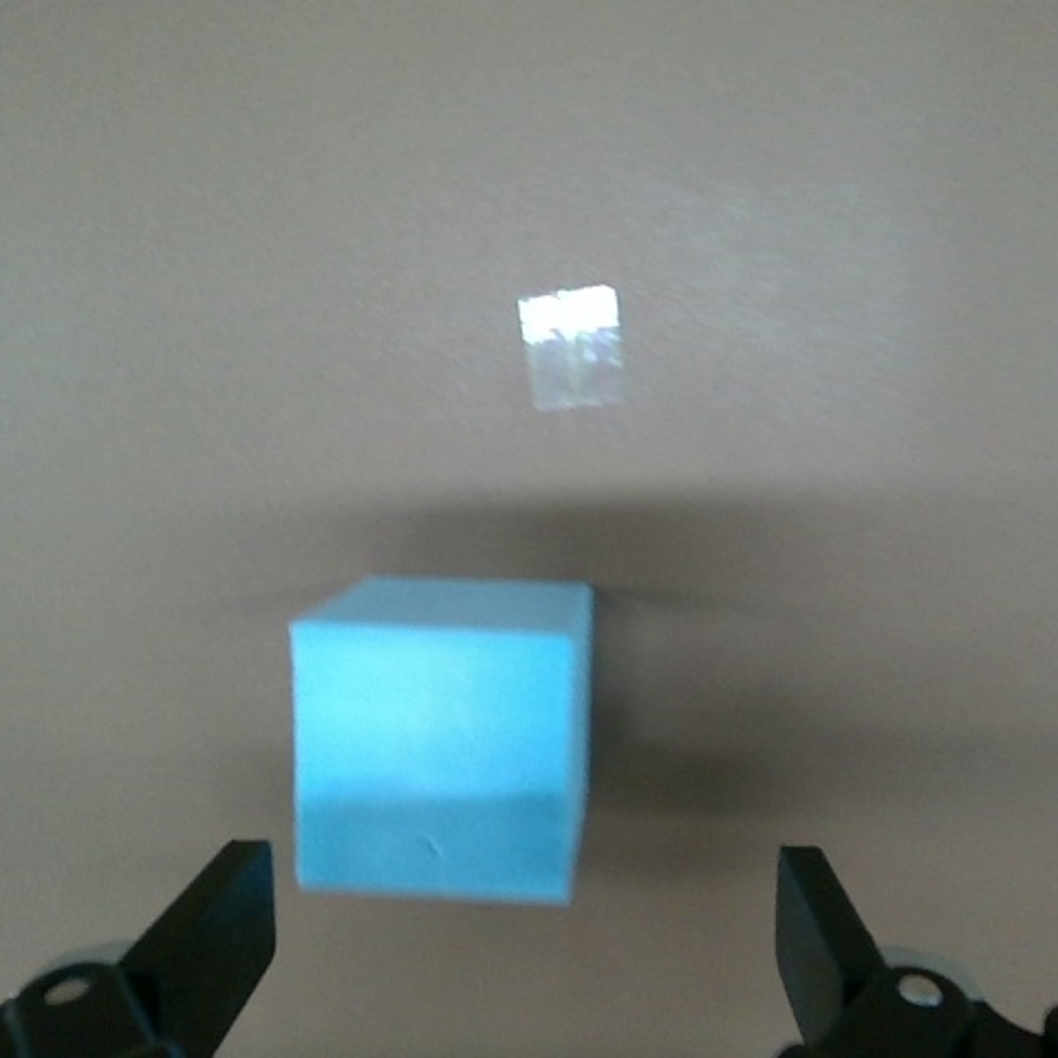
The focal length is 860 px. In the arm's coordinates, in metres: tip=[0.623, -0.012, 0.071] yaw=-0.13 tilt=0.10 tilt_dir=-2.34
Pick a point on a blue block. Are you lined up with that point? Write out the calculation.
Blue block: pixel (439, 688)
Spot straight below the gripper: (545, 787)
Offset right in the picture ≈ -0.023 m
Offset up in the picture ≈ 0.023 m
Picture right, in the arm's axes = (cos(yaw), sin(yaw)) = (cos(-0.13), sin(-0.13)) = (0.992, -0.130)
Picture up, in the arm's axes = (-sin(yaw), cos(yaw)) = (0.130, 0.992)
Move = offset right × picture right + offset up × picture up = -0.023 × (0.992, -0.130) + 0.023 × (0.130, 0.992) = (-0.020, 0.026) m
New position = tip + move = (0.623, -0.012) + (-0.020, 0.026) = (0.603, 0.014) m
Distance to move = √((-0.020)² + 0.026²) = 0.033 m
Lined up (within 0.02 m)? 0.033 ≥ 0.02, so no
